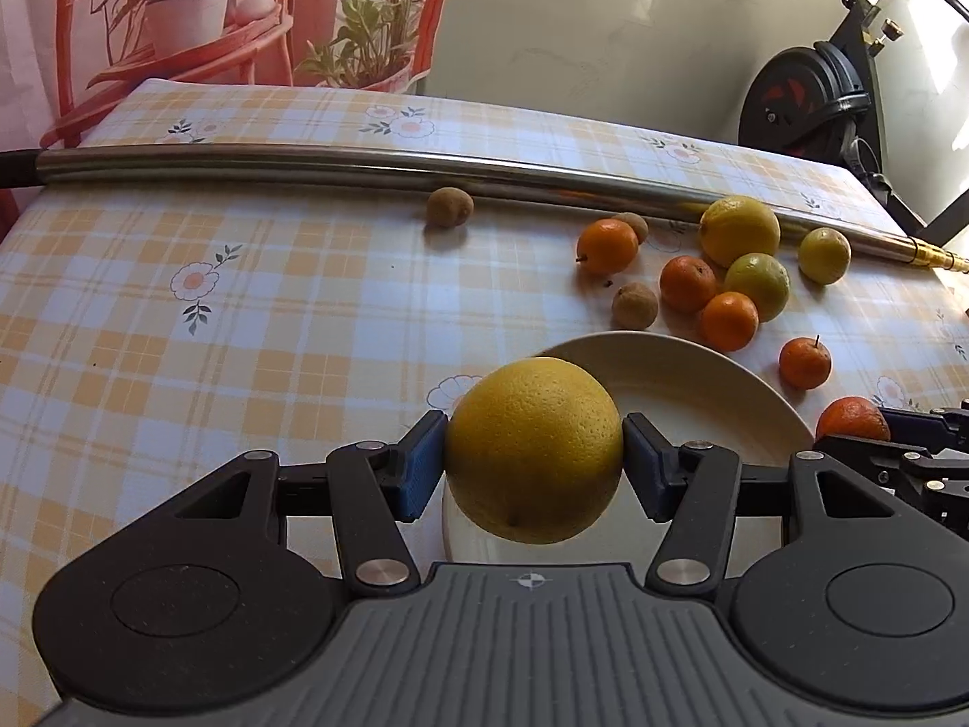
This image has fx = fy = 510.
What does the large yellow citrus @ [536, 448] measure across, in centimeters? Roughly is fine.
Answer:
5 centimeters
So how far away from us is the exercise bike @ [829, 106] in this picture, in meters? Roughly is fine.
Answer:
1.02 meters
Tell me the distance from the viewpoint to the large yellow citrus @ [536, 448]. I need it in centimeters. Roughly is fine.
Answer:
12 centimeters
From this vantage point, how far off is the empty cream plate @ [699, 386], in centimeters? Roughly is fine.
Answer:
26 centimeters
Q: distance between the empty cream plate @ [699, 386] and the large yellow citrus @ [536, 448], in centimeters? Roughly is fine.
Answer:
17 centimeters
